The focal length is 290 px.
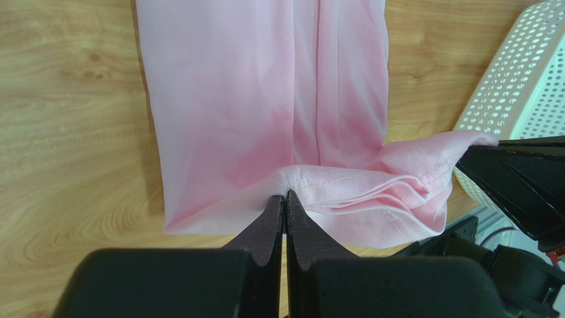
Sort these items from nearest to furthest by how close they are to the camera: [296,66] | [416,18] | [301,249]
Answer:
1. [301,249]
2. [296,66]
3. [416,18]

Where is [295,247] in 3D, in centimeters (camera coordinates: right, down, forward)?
(0.2, 2.3, 7.8)

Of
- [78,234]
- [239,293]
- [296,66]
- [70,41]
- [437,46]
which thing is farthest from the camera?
[437,46]

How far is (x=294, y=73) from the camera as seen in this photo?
0.788 ft

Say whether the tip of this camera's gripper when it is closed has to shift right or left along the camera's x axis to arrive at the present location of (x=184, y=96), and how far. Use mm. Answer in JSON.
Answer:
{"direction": "left", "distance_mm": 73}

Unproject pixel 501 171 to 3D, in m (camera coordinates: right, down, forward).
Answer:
(0.153, 0.007, 0.202)

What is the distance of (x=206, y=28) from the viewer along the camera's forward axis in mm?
203

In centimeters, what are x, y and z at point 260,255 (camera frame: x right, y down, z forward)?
(-0.6, 2.3, 7.1)

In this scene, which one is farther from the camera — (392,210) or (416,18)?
(416,18)

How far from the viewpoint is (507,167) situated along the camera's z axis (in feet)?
0.652

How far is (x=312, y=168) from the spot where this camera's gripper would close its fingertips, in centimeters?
2.5

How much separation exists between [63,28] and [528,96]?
18.36 inches

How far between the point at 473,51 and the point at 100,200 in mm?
493

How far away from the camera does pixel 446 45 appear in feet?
1.227

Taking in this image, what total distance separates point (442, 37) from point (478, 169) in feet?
0.770

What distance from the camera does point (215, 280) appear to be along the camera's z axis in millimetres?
31

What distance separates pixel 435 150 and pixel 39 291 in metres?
0.290

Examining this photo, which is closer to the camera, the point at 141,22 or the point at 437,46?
the point at 141,22

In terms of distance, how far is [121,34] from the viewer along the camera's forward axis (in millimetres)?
182

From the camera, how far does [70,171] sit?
183 millimetres

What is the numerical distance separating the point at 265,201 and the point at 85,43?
0.482ft

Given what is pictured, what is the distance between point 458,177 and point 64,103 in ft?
1.625

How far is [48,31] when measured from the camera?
16.3 centimetres

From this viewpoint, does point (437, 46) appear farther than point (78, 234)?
Yes

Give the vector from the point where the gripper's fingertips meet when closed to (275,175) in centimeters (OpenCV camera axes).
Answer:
(-0.5, -1.2, -0.3)

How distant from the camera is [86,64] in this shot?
6.91 inches

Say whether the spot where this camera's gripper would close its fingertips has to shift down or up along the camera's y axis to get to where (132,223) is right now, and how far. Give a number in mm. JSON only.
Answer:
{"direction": "down", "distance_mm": 27}
